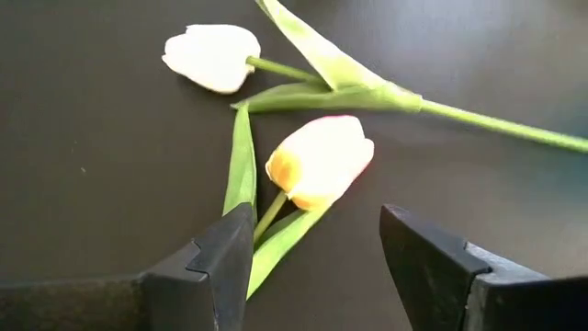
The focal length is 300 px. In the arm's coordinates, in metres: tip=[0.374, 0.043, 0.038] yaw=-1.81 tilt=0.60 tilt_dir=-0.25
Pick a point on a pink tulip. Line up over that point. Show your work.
Pink tulip: pixel (322, 158)
Going straight down, the gripper lands at: (320, 223)
Offset right in the picture ≈ -0.001 m
Offset up in the picture ≈ 0.025 m
Picture right, in the arm's axes = (cos(yaw), sin(yaw)) = (cos(-1.81), sin(-1.81)) = (-0.237, -0.972)
Picture up, in the arm's axes = (-sin(yaw), cos(yaw)) = (0.972, -0.237)
Move = offset right × picture right + offset up × picture up = -0.001 × (-0.237, -0.972) + 0.025 × (0.972, -0.237) = (0.025, -0.005) m
Goal = tip + move = (0.374, 0.043) + (0.025, -0.005) = (0.399, 0.038) m
Distance to move = √(0.025² + (-0.005)²) = 0.025 m
Lined up to begin with (within 0.02 m)? 0.025 ≥ 0.02, so no
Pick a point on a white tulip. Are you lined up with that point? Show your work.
White tulip: pixel (213, 57)
Going straight down, the gripper lands at: (320, 223)
Offset right in the picture ≈ -0.053 m
Offset up in the picture ≈ 0.079 m
Picture right, in the arm's axes = (cos(yaw), sin(yaw)) = (cos(-1.81), sin(-1.81)) = (-0.237, -0.972)
Picture up, in the arm's axes = (-sin(yaw), cos(yaw)) = (0.972, -0.237)
Move = offset right × picture right + offset up × picture up = -0.053 × (-0.237, -0.972) + 0.079 × (0.972, -0.237) = (0.089, 0.033) m
Goal = tip + move = (0.374, 0.043) + (0.089, 0.033) = (0.463, 0.076) m
Distance to move = √(0.089² + 0.033²) = 0.095 m
Lined up (within 0.02 m)? 0.095 ≥ 0.02, so no
